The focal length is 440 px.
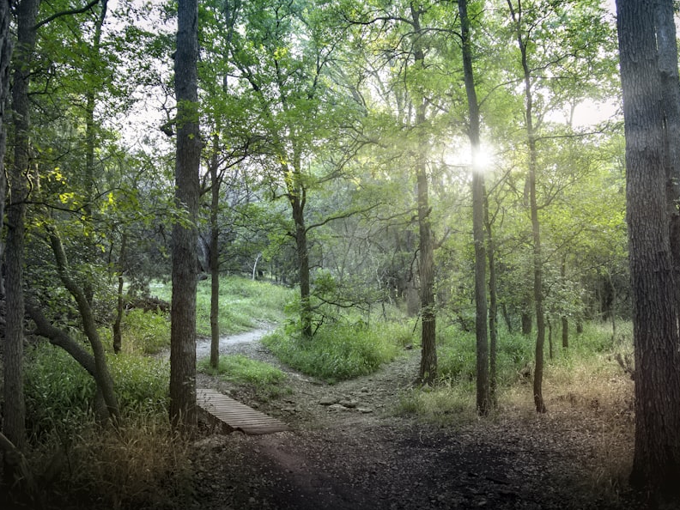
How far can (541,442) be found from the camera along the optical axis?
20.1ft

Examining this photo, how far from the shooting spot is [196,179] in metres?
6.82

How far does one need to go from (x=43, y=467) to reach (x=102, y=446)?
0.59 m

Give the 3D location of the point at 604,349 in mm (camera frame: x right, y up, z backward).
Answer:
(8713, -3090, -13918)

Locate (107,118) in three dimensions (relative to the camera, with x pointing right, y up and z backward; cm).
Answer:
(-438, 259, -849)

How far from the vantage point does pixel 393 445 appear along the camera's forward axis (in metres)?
6.83

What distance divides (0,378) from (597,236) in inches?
458

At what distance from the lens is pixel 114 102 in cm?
797

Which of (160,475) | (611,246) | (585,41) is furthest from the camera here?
(611,246)

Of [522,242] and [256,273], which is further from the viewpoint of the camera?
[256,273]

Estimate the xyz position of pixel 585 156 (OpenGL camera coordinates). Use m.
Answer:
(4.89, 1.95, -8.31)

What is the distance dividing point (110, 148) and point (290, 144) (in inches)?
145

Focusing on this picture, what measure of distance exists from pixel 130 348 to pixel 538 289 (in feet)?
31.0

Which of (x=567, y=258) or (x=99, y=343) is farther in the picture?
(x=567, y=258)

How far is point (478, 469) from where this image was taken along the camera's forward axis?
18.3 feet

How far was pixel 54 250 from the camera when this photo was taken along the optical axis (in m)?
5.90

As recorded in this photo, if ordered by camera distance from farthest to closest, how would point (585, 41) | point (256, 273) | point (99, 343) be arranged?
point (256, 273), point (585, 41), point (99, 343)

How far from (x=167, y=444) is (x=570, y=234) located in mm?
9276

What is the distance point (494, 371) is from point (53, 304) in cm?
777

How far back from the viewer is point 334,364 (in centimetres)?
1253

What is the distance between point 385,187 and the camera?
12.4 m

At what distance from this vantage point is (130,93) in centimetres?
831

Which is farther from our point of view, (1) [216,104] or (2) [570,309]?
(2) [570,309]
